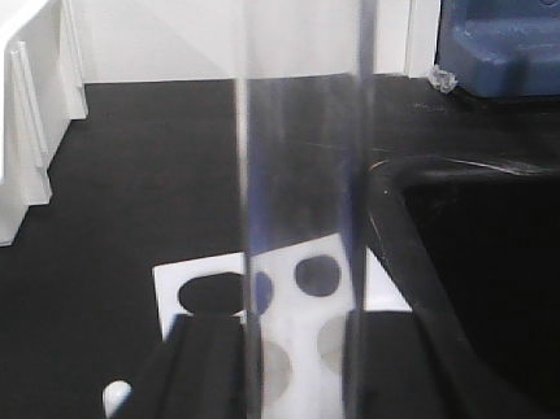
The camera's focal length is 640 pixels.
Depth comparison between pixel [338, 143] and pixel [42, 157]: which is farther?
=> pixel [42, 157]
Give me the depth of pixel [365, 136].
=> 49.7 centimeters
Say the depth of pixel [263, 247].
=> 9.6 centimeters
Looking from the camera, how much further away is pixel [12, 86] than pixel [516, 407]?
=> 28.0 centimeters
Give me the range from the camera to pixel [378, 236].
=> 38.1 centimeters
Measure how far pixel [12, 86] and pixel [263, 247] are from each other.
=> 31.0 centimeters
